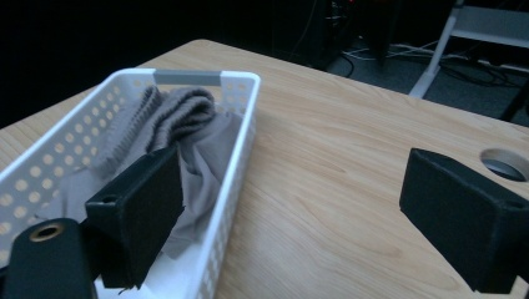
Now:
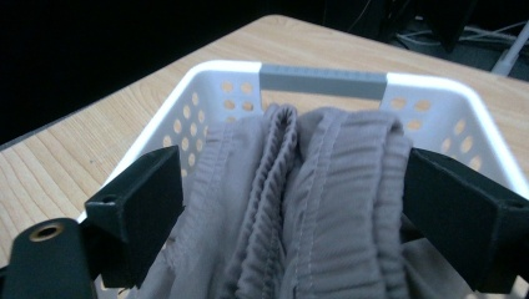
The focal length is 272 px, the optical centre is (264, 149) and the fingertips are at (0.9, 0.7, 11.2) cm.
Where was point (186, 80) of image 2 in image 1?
[108, 79]
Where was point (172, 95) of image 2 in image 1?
[99, 87]
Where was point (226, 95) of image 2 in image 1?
[137, 88]
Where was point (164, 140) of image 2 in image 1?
[92, 110]
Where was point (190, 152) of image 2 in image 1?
[113, 121]
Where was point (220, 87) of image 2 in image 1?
[133, 83]
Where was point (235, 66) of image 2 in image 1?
[140, 71]
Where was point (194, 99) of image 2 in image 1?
[115, 90]
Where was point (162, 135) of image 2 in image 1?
[91, 107]
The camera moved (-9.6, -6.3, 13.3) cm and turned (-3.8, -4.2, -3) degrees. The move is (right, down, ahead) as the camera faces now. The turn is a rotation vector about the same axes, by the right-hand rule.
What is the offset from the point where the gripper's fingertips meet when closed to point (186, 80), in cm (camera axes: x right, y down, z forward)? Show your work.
Same point in image 1: (108, 79)
Lens distortion: small
With the camera's turn undone = (108, 79) rotated by (3.8, 4.2, 3) degrees = (135, 55)
Shift in x = 135 - 186 = -51 px
Pixels from centre = 135 - 264 = -129 px
Depth = (focal length × move right - pixels from centre × move ahead) / shift = (272 × (-9.6) - (-129) × 13.3) / (-51) = (-2611.2 - (-1715.7)) / (-51) = -895.5 / (-51) = 17.6 cm
Right of the camera = (x - centre x) × depth / focal length = (186 - 264) × 17.6 / 272 = -5.0 cm
Down from the camera = (y - centre y) × depth / focal length = (80 - 149) × 17.6 / 272 = -4.5 cm
Offset = (right, down, depth) - fingertips = (-5.0, -4.5, 17.6) - (0.9, 0.7, 11.2) = (-5.9, -5.2, 6.4) cm
Between the fingers? no
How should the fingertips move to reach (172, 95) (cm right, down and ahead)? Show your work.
Same point in image 1: (99, 87)
Lens distortion: small
With the camera's turn undone = (99, 87) rotated by (3.8, 4.2, 3) degrees = (126, 63)
Shift in x = 126 - 172 = -46 px
Pixels from centre = 126 - 264 = -138 px
Depth = (focal length × move right - pixels from centre × move ahead) / shift = (272 × (-9.6) - (-138) × 13.3) / (-46) = (-2611.2 - (-1835.4)) / (-46) = -775.8 / (-46) = 16.9 cm
Right of the camera = (x - centre x) × depth / focal length = (172 - 264) × 16.9 / 272 = -5.7 cm
Down from the camera = (y - centre y) × depth / focal length = (95 - 149) × 16.9 / 272 = -3.4 cm
Offset = (right, down, depth) - fingertips = (-5.7, -3.4, 16.9) - (0.9, 0.7, 11.2) = (-6.6, -4.1, 5.7) cm
Between the fingers? no
